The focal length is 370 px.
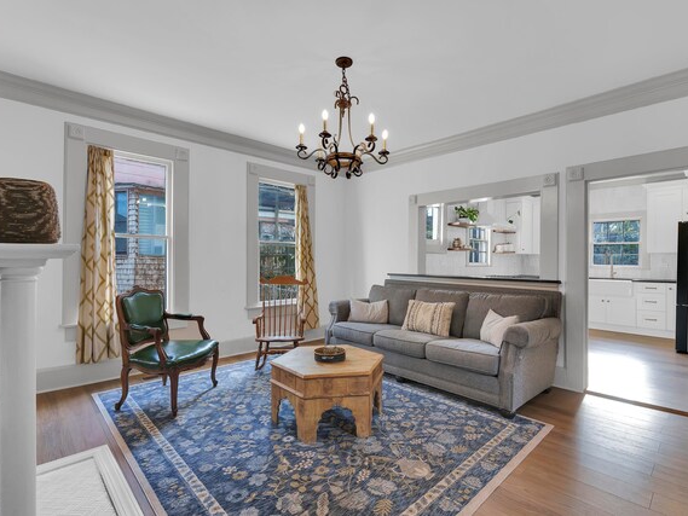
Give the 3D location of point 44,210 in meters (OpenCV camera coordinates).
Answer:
(-0.86, -0.14, 1.08)

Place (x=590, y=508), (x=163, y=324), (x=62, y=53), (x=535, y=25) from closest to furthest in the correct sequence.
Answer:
(x=590, y=508) < (x=535, y=25) < (x=62, y=53) < (x=163, y=324)

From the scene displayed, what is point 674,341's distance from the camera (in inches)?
221

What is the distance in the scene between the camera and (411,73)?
3043mm

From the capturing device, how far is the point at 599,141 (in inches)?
137

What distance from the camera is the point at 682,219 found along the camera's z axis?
5.61m

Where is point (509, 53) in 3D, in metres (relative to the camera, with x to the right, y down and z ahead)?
(1.24, -1.53, 2.72)

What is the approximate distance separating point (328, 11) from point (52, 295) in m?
3.50

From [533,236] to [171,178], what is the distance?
6644mm

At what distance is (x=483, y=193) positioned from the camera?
4.34 m

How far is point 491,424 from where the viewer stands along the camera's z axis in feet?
9.23

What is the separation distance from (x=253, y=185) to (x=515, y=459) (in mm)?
4172

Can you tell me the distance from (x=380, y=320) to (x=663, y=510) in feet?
9.84

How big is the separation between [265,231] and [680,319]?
5817 millimetres

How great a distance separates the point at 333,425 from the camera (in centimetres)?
277

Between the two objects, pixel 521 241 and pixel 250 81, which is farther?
pixel 521 241

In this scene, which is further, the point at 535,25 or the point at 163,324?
the point at 163,324

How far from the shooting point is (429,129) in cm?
434

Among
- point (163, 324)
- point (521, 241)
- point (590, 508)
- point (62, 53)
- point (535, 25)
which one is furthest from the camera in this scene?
point (521, 241)

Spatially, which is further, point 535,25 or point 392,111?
point 392,111

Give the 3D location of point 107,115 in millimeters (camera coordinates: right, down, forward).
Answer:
(-2408, -1452, 3795)

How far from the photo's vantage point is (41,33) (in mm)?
2619

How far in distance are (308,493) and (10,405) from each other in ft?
4.79
